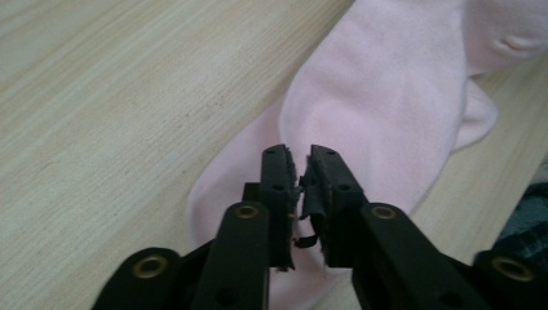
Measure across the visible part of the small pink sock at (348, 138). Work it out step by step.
Physical size ≈ 7.1 cm
Edge pixels: (290, 86), (418, 202)
Size in pixels = √((418 - 290)² + (202 - 86)²) = 173 px
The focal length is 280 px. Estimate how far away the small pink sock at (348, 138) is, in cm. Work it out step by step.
Distance = focal length × physical size / size in pixels = 280 × 7.1 / 173 = 11.5 cm
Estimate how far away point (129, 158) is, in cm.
13.1
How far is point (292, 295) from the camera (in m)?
0.102
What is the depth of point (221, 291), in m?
0.051
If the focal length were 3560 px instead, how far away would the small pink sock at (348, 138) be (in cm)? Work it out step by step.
Distance = focal length × physical size / size in pixels = 3560 × 7.1 / 173 = 146.1 cm
